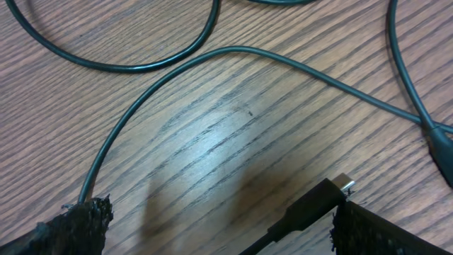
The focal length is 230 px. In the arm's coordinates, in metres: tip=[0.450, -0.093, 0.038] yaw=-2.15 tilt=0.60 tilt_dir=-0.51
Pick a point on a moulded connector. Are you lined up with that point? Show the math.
Moulded connector: pixel (435, 138)
Spot straight below the gripper: (228, 197)
Gap right in the image ~ 0.120 m
Gap up in the image ~ 0.034 m
Image right, in the arm's axes = (cos(yaw), sin(yaw)) = (cos(-2.15), sin(-2.15)) = (-0.547, -0.837)
Image up, in the arm's axes = (-sin(yaw), cos(yaw)) = (0.837, -0.547)
Move = gap right * image right + gap up * image up = 0.120 * (-0.547, -0.837) + 0.034 * (0.837, -0.547) = (-0.037, -0.119) m
Target = tip + move = (0.450, -0.093) + (-0.037, -0.119) = (0.413, -0.212) m
Length of the move = sqrt((-0.037)**2 + (-0.119)**2) = 0.125 m
Lined up (within 0.02 m)? 0.125 >= 0.02, so no
